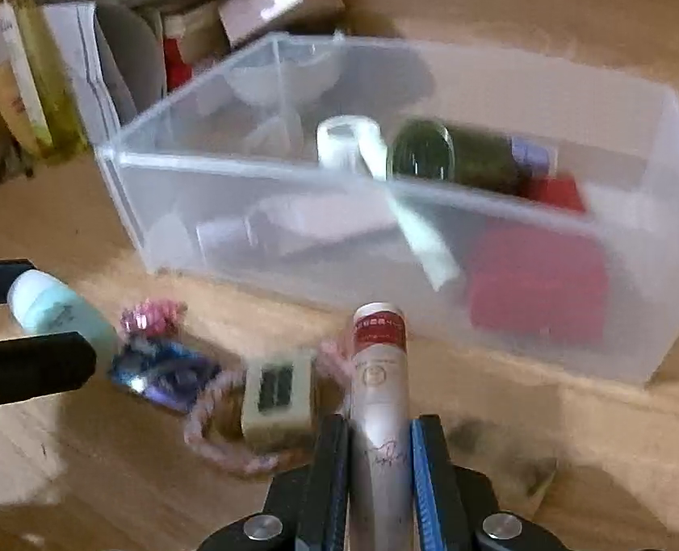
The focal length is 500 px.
the point at 240,390-the point at 358,523 closer to camera	The point at 358,523
the point at 632,193-the point at 492,244 closer to camera	The point at 492,244
measured distance the point at 358,523 to the point at 240,390	10.0 cm
the point at 242,166 distance from the point at 632,193	23.4 cm
